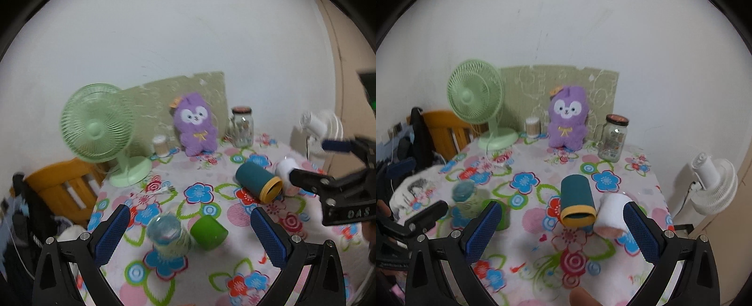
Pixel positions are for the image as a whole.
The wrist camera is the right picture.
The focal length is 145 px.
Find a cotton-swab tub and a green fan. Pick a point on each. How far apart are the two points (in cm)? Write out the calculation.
Cotton-swab tub: at (532, 127), depth ~ 54.9 cm
Green fan: at (477, 101), depth ~ 34.8 cm
Offset in the image plane ~ 14.0 cm
Depth offset = 54.9 - 34.8 = 20.1 cm
Distance = sqrt(offset in the image plane**2 + depth offset**2) = sqrt(14.0**2 + 20.1**2) = 24.5 cm
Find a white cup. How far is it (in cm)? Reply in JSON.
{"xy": [613, 216], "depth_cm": 22.5}
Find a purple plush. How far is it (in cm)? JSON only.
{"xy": [568, 117], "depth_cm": 46.0}
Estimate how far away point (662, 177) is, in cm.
63.3
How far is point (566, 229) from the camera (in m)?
0.26
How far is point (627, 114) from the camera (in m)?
0.51
